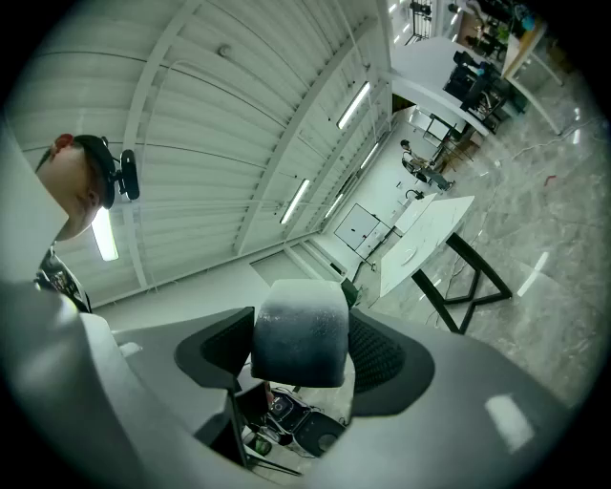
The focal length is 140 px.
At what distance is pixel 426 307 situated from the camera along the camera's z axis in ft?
3.937

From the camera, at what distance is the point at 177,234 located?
1759 millimetres

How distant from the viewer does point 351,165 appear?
4672 millimetres

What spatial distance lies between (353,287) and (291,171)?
337.9cm

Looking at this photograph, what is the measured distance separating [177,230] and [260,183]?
61.50 inches

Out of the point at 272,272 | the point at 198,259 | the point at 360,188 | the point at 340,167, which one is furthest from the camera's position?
the point at 360,188

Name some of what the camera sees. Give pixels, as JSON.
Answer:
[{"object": "small pale block", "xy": [302, 330]}]

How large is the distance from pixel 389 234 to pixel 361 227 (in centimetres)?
150.2

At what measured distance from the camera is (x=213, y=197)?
75.52 inches

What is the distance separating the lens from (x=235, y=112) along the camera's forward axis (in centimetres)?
128.5

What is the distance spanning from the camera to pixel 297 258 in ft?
15.350

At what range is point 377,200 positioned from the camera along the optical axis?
488.3cm

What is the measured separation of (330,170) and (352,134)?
3.829 feet

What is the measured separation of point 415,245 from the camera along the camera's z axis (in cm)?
79.4

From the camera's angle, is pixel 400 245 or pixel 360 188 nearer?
pixel 400 245

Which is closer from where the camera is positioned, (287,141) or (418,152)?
(287,141)

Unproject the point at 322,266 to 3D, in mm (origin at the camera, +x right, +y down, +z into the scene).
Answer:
(627, 960, 4784)

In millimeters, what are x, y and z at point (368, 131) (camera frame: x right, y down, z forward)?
(2216, -3694, 4036)
